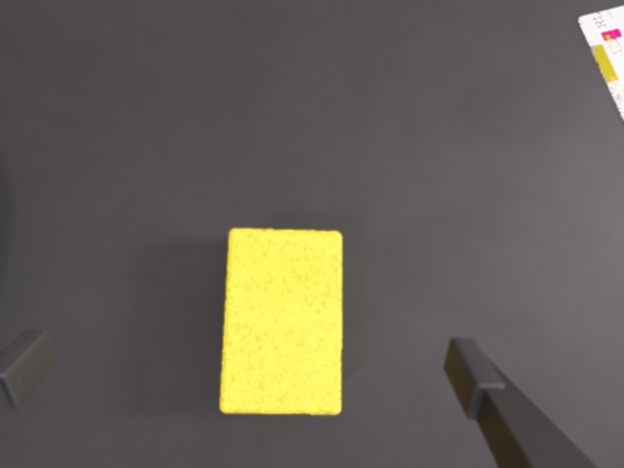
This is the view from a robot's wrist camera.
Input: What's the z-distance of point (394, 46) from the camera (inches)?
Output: about 9.7 in
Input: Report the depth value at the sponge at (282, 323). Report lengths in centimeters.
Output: about 17.4 cm
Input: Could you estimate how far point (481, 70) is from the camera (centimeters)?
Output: about 24.9 cm
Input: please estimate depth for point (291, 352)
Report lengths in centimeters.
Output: about 17.2 cm
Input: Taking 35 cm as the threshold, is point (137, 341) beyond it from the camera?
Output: no
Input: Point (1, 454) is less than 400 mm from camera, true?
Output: yes
